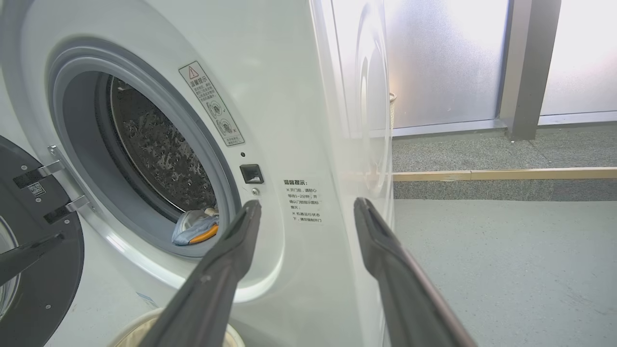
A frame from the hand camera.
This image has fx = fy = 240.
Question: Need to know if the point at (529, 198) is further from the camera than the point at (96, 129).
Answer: Yes

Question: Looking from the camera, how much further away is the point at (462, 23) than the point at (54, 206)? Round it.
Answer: By about 0.51 m.

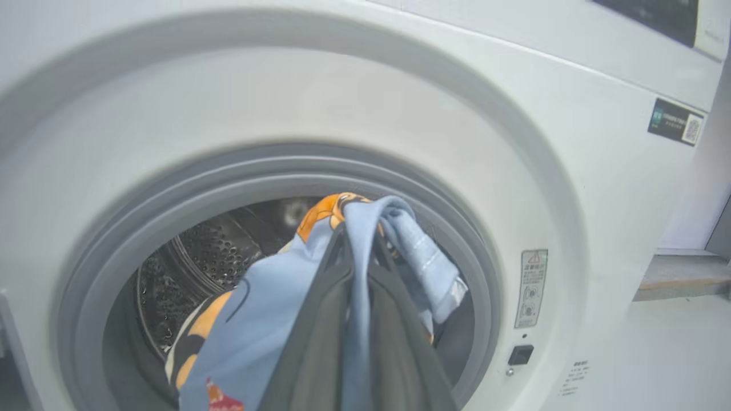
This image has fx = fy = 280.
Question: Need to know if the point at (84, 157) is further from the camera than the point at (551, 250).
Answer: No

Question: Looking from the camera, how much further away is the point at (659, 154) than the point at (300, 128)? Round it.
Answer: By about 0.05 m.

